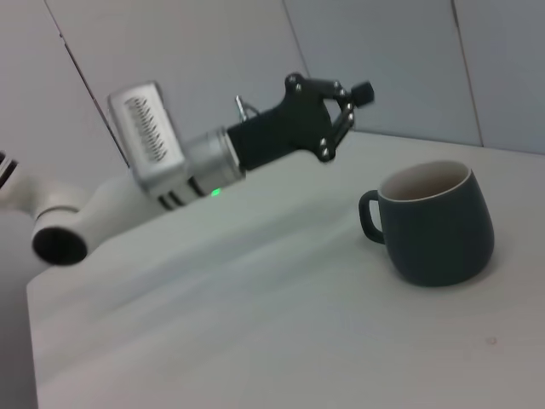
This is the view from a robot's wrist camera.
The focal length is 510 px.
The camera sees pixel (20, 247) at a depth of 0.830 m.
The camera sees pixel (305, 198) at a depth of 0.727 m.
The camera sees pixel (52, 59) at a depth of 0.800 m.
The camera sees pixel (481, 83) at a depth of 0.615 m.
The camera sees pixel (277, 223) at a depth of 0.686 m.
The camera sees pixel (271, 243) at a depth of 0.639 m.
